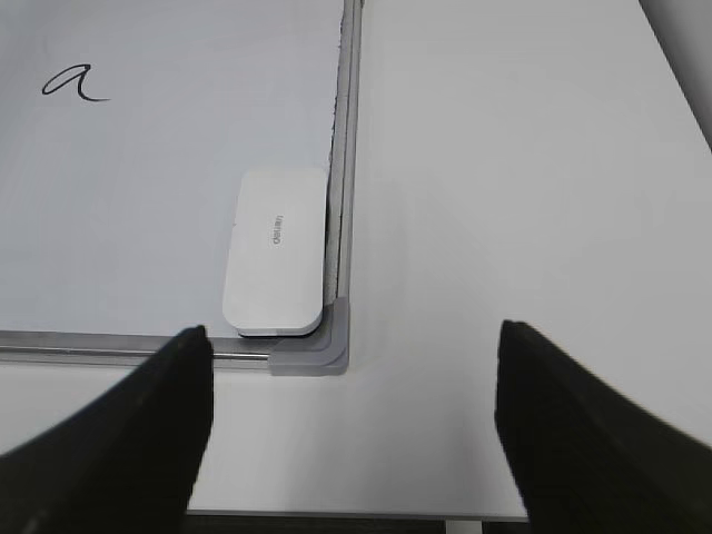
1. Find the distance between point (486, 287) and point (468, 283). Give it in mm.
12
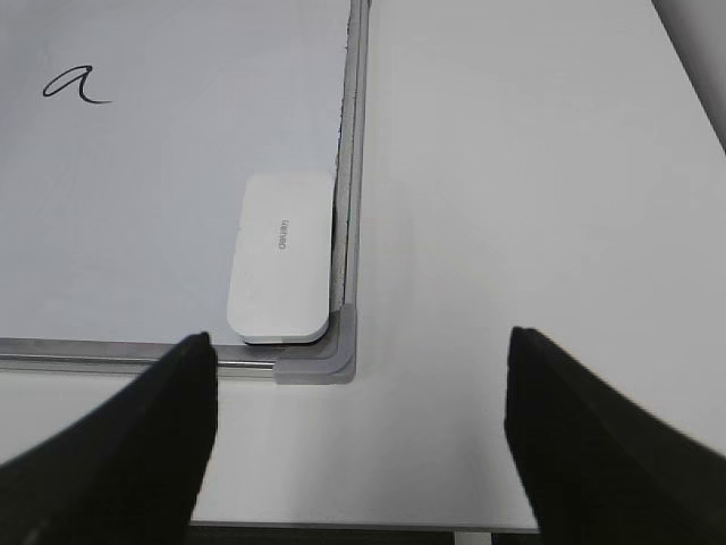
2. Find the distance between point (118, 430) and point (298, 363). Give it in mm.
255
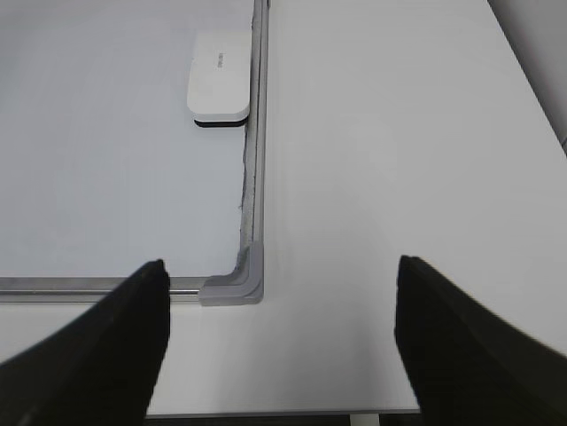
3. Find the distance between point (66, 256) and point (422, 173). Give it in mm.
319
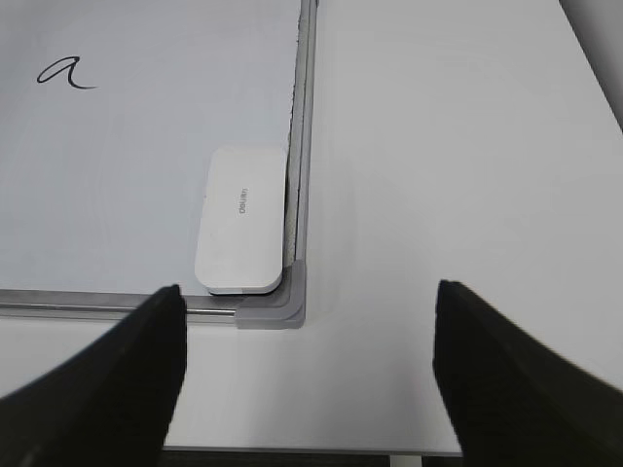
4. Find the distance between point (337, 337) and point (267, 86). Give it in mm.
265
